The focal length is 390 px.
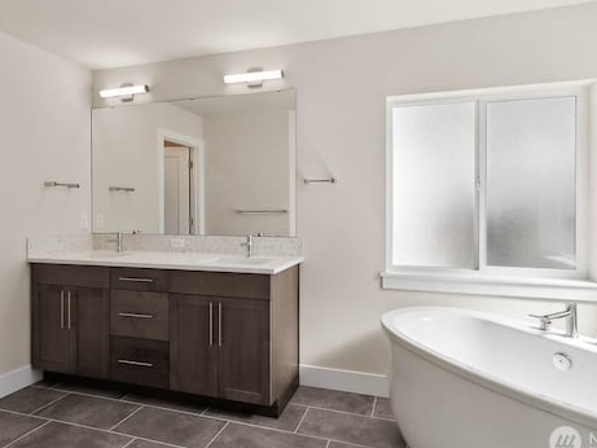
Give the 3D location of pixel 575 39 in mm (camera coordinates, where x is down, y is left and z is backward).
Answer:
(-1081, -1619, -2271)

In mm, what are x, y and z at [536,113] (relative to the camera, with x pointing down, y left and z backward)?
(-717, -1534, -2526)

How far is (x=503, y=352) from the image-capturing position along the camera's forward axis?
2227 mm

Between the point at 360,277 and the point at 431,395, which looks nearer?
the point at 431,395

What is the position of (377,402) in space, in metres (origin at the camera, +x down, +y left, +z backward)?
(1.15, -0.51, -2.63)

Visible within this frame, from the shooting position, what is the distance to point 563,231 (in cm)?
250

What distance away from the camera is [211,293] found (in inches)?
95.2

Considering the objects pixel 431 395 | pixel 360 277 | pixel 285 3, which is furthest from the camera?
pixel 360 277

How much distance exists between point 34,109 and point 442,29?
2865 mm

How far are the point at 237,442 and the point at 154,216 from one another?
1.83 m

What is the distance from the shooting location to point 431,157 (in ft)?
9.00

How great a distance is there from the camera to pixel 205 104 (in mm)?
3025

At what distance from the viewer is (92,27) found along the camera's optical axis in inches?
97.9

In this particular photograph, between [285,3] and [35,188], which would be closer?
[285,3]

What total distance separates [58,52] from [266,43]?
1.57 meters

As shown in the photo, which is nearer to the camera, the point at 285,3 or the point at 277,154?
the point at 285,3

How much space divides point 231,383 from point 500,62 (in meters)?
2.55

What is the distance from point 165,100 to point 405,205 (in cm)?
207

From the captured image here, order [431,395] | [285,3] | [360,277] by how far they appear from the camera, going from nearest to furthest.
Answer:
[431,395]
[285,3]
[360,277]

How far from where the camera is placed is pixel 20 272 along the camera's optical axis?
273cm

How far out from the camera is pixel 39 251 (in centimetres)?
285

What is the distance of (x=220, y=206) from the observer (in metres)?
3.03

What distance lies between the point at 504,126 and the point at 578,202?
0.64 metres
